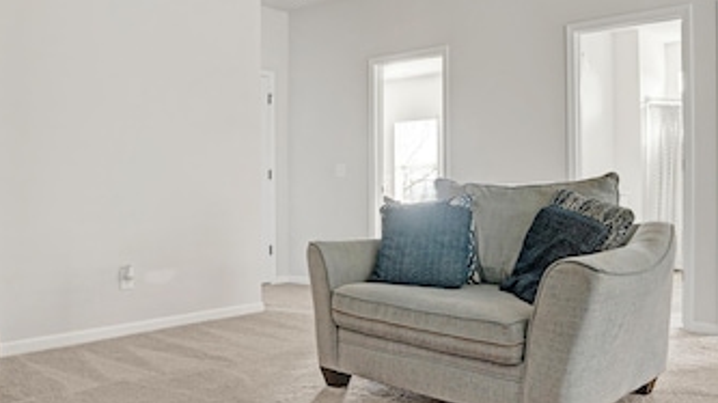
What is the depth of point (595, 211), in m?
2.93
